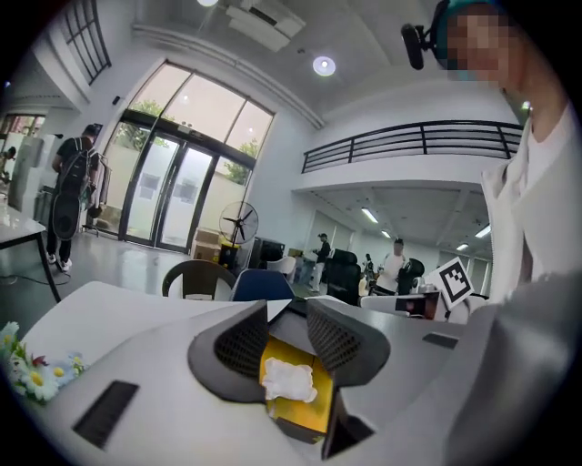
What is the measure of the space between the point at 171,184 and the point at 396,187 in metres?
4.647

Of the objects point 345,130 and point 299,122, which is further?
point 299,122

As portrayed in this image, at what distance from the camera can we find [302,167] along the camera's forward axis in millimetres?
3948

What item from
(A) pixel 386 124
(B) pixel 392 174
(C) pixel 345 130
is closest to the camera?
(B) pixel 392 174

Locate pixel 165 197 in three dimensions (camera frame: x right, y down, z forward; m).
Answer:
(-2.568, -0.756, 2.297)

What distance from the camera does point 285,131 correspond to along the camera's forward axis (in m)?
3.485

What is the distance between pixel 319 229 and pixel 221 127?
167.60 inches

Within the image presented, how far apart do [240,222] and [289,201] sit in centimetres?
190.9

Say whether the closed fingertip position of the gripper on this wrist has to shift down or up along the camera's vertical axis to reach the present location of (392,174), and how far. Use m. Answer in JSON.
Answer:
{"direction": "up", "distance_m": 0.990}

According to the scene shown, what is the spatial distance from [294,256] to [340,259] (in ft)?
8.289

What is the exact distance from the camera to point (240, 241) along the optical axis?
2710mm

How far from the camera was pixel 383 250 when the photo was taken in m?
4.685

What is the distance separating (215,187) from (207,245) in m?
1.445

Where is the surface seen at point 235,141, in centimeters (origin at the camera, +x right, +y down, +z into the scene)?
(-131.9, -229.8, 296.5)

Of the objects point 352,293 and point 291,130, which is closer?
point 352,293

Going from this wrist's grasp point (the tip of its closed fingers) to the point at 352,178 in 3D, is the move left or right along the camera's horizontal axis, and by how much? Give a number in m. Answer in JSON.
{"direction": "right", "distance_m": 1.227}

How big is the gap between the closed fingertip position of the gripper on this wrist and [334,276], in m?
1.596

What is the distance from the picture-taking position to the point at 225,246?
275.0 cm

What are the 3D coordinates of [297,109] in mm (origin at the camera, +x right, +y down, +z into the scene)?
(307, -3694, 3301)

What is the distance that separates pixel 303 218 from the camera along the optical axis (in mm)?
4288

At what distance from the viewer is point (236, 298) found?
1.999 feet

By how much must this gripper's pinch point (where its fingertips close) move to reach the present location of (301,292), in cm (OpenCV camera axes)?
(33.2, 141.9, 309.7)

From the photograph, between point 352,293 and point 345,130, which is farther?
point 345,130

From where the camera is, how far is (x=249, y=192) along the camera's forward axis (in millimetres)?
3223

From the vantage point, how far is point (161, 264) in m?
1.888

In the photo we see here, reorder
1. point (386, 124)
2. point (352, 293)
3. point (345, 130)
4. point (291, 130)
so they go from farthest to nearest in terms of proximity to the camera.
1. point (291, 130)
2. point (345, 130)
3. point (386, 124)
4. point (352, 293)

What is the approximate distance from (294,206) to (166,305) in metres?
3.875
